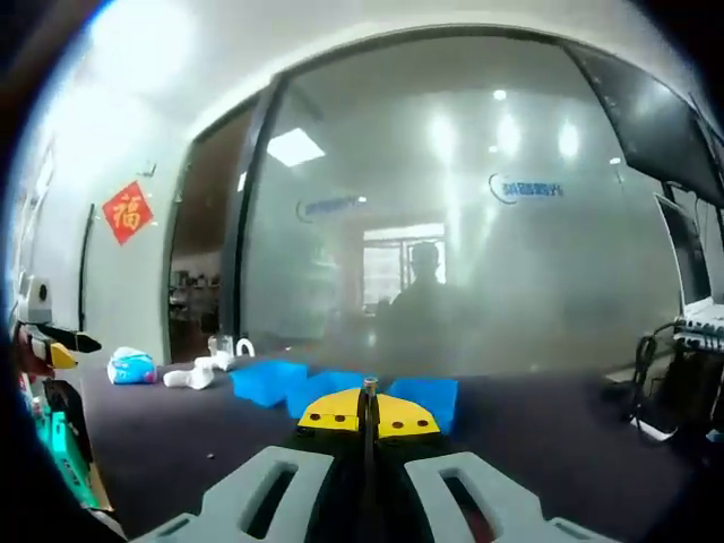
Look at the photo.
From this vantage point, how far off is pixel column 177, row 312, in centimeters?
120.2 centimeters
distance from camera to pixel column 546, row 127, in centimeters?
52.9 centimeters
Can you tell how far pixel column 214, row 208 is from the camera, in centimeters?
108.5 centimeters
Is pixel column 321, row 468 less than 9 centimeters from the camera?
yes
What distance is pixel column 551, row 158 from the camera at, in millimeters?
529 millimeters
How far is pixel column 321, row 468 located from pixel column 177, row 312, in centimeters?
176.9 centimeters
